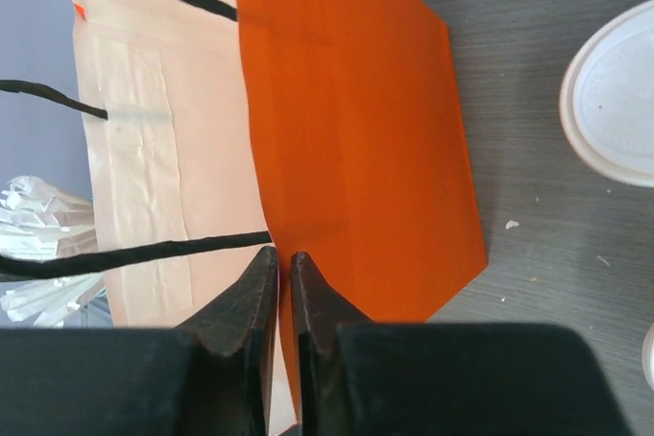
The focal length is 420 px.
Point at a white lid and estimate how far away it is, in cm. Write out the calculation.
Position in the image: (631, 94)
Endpoints: (631, 10), (631, 183)
Size in the image = 183 - 10 = 173 px
True size ≈ 8.3 cm
Distance from the camera = focal length * true size / size in the image = 420 * 8.3 / 173 = 20.2 cm
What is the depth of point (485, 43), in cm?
33.7
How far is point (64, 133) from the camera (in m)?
0.682
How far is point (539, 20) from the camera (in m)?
0.313
